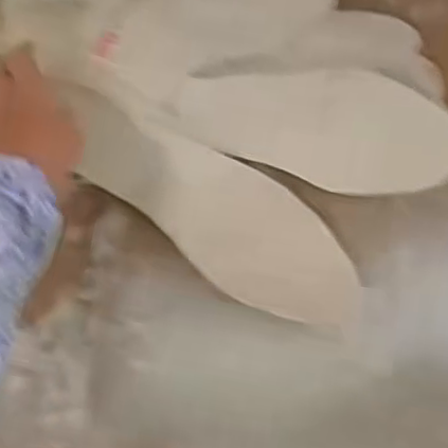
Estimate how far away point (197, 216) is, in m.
0.492
